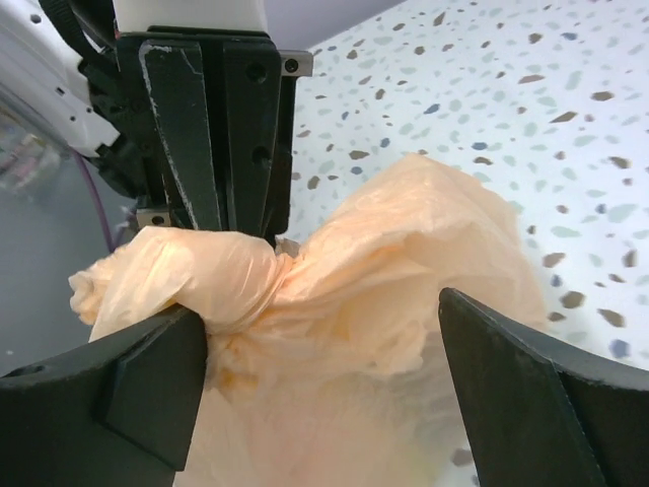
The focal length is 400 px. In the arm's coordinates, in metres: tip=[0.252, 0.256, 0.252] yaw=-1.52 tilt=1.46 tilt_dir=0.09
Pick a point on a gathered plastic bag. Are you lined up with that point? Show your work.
Gathered plastic bag: pixel (363, 289)
Spot straight below the gripper: (328, 297)
Gap right in the picture ≈ 0.013 m
Gap up in the picture ≈ 0.002 m
Picture right, in the arm's axes = (cos(yaw), sin(yaw)) = (cos(-1.52), sin(-1.52)) = (0.051, -0.999)
Picture up, in the arm's axes = (-sin(yaw), cos(yaw)) = (0.999, 0.051)
Move = gap right × picture right + gap up × picture up = 0.013 × (0.051, -0.999) + 0.002 × (0.999, 0.051) = (0.003, -0.013) m
Goal = tip + move = (0.252, 0.256) + (0.003, -0.013) = (0.255, 0.243) m
Distance to move = √(0.003² + (-0.013)²) = 0.013 m
Lined up (within 0.02 m)? 0.013 < 0.02, so yes
